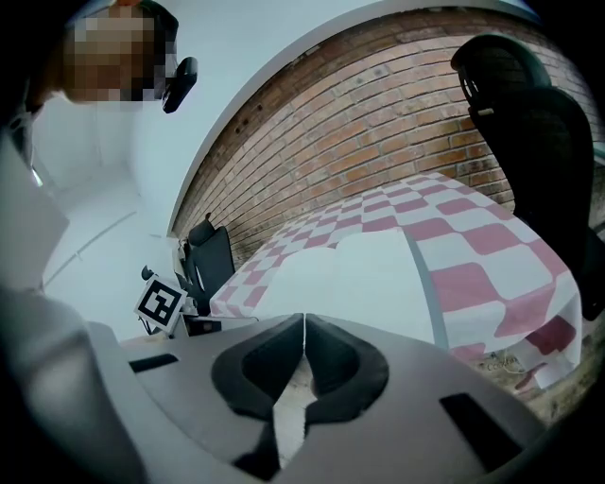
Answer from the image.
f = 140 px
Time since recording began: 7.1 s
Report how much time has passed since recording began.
7.1 s
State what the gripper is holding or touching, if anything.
Nothing that can be seen
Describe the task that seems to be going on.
A gripper seems to be approaching a white item on a checked tablecloth, but the exact task isn't clear.
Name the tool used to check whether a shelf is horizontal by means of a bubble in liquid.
A spirit level
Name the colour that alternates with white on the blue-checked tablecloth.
It's pinkish red, not blue
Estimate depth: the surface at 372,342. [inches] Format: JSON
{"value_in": 2.4}
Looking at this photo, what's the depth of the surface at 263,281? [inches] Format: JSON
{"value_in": 14.5}
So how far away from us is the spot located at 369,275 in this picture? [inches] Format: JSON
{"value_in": 8.0}
